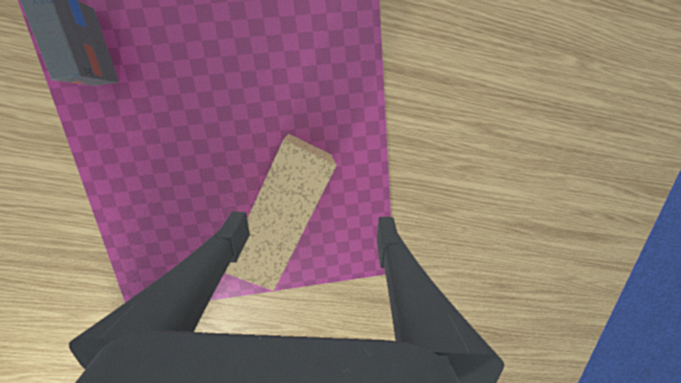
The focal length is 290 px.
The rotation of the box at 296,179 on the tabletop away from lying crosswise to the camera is 63 deg.
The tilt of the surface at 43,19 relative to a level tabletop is 0 deg.
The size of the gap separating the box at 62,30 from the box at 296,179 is 0.156 metres.
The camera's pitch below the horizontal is 74 deg.
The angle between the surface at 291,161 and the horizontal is 0 deg.
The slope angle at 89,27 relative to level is 90 deg.
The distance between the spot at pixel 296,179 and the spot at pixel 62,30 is 0.200 metres.
